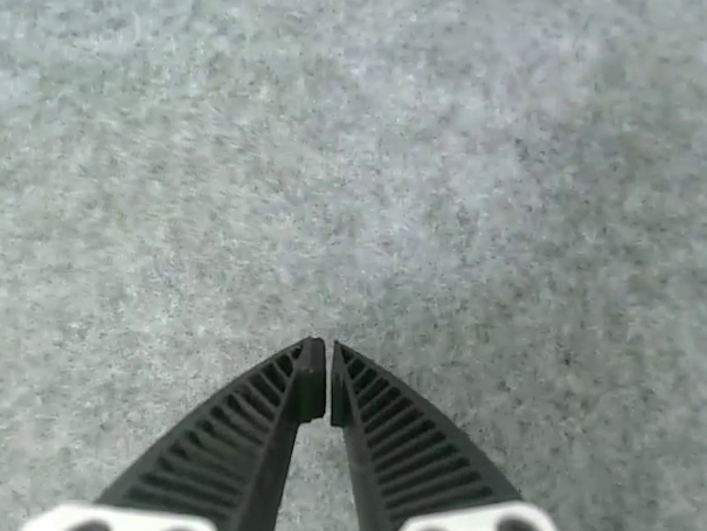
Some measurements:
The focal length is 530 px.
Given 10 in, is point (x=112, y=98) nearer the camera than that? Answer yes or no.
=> Yes
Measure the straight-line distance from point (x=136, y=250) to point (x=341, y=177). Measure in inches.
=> About 2.6 in
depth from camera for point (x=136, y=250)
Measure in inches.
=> About 6.2 in
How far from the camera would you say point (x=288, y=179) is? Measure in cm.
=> About 16.2 cm
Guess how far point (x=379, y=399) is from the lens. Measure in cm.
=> About 10.8 cm
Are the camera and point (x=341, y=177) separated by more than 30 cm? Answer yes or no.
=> No
